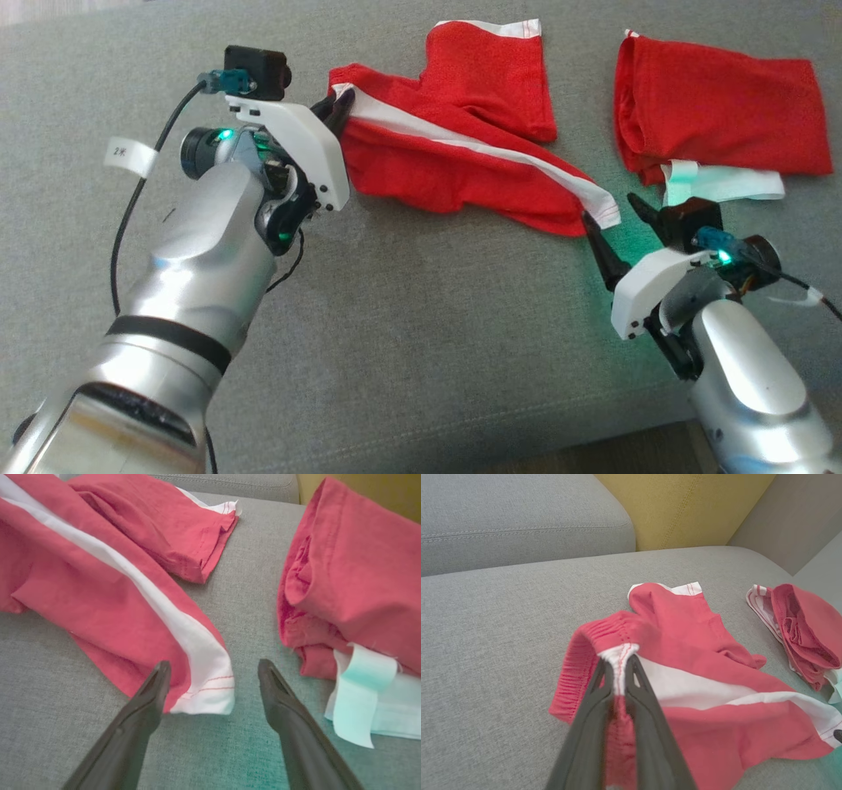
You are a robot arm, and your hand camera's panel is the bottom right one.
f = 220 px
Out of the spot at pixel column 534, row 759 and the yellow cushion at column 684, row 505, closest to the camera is the spot at pixel column 534, row 759.
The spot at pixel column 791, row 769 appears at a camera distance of 8 inches.
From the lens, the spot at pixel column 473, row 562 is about 13 inches away.
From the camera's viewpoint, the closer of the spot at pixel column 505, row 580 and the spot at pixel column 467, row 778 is the spot at pixel column 467, row 778.
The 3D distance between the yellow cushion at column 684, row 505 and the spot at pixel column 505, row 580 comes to 17 inches.
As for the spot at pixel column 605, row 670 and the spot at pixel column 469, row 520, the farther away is the spot at pixel column 469, row 520.
